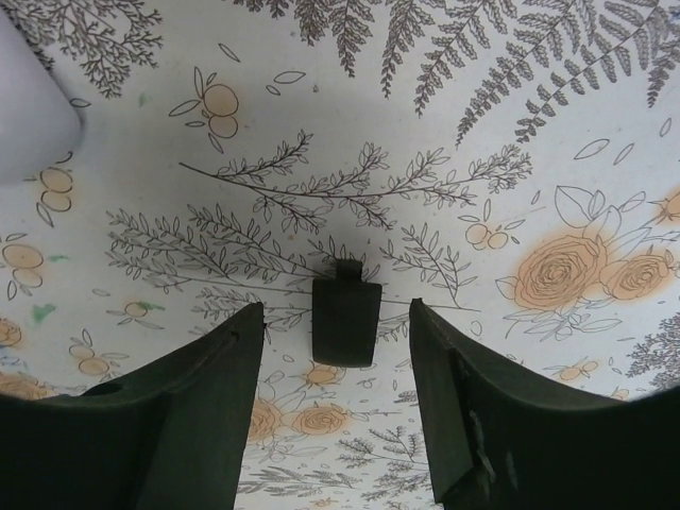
Who is nearer to the camera, pixel 167,211 or the cover at 345,319? Pixel 167,211.
What's the distance between the cover at 345,319 and pixel 327,295? Approx. 1.4 cm.
How far into the scene is pixel 558,318, counting from the camera? Approx. 19.9 cm.
